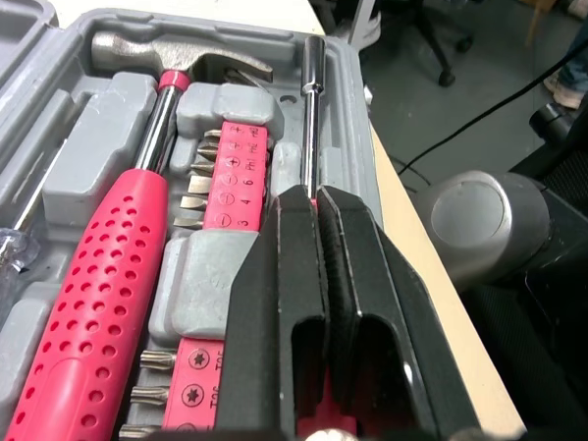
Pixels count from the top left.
[request] What's the distance to the driver @ x=314, y=114 from the camera position? Report lengths in cm.
[reply] Approximately 14.1 cm.
[request] Let me know the depth of pixel x=19, y=246. Report lengths in cm.
[reply] Approximately 10.5 cm.
[request] Looking at this photo, is pixel x=154, y=136 farther from the camera than the hammer @ x=95, y=280?
[reply] Yes.
[request] Give me the depth of pixel x=154, y=400. Report lengths in cm.
[reply] Approximately 8.8 cm.
[request] For pixel x=37, y=190 and pixel x=152, y=117, whose distance to the camera is larger?
[reply] Pixel x=152, y=117.
[request] Is pixel x=191, y=91 further away from the camera than pixel x=454, y=206?
[reply] No.
[request] Quick check: how far is the hammer @ x=95, y=280 from the driver @ x=314, y=114? Report lengths in cm.
[reply] Approximately 9.1 cm.
